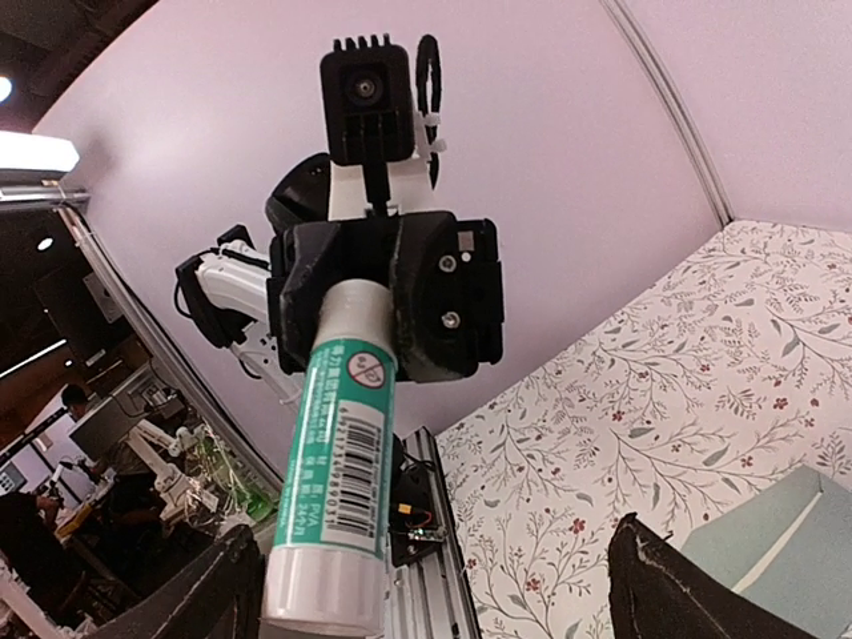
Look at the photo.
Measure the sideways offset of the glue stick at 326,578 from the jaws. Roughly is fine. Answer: Left: 2 cm.
